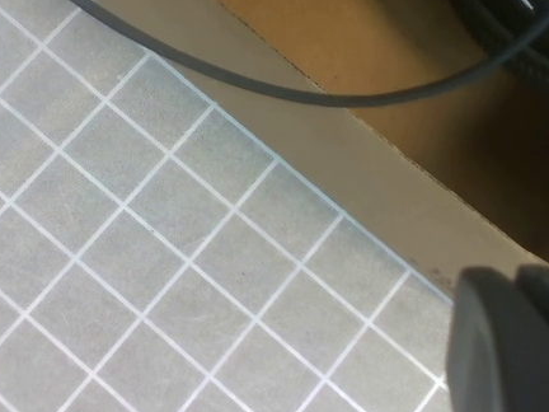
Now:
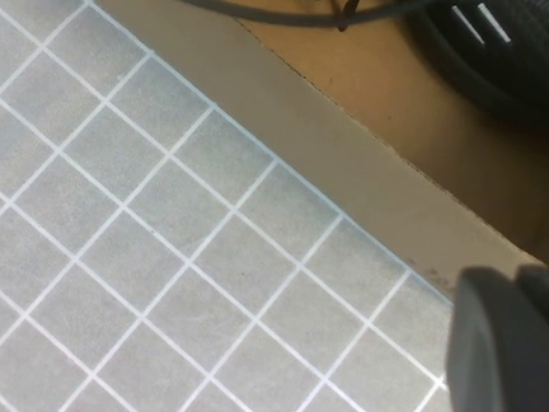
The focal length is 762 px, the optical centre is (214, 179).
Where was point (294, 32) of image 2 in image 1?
[294, 31]
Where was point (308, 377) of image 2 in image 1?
[308, 376]
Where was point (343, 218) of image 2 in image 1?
[344, 217]
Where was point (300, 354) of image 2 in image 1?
[301, 353]
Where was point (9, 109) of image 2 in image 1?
[9, 109]
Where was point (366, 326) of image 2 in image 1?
[367, 325]
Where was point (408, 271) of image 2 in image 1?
[409, 270]
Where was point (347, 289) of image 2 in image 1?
[348, 288]
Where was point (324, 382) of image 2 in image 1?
[325, 381]
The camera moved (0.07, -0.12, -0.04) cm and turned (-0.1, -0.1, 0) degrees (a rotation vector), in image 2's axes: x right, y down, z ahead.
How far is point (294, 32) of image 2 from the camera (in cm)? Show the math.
In image 1: (294, 31)
Lens distortion: small
Corrected for the turn = (294, 31) rotated by (0.1, 0.1, 0) degrees = (295, 30)
Disparity in y = 30 - 32 = -2 px, too small to triangulate
Depth by eye ≈ 45.1 cm
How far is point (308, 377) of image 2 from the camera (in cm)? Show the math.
In image 1: (308, 376)
Lens distortion: small
Corrected for the turn = (308, 376) rotated by (0.1, 0.1, 0) degrees = (309, 375)
Disparity in y = 375 - 377 = -2 px, too small to triangulate
Depth by eye ≈ 41.0 cm
